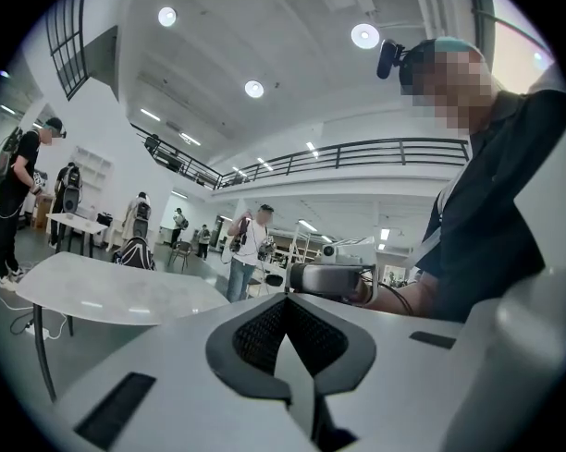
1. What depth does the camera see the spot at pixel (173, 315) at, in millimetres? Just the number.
465
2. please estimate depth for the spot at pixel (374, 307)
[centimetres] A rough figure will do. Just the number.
24
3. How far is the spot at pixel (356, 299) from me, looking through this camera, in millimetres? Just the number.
184
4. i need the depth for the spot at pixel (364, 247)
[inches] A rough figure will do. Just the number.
7
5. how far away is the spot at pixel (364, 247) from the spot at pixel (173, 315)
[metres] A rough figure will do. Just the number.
0.76
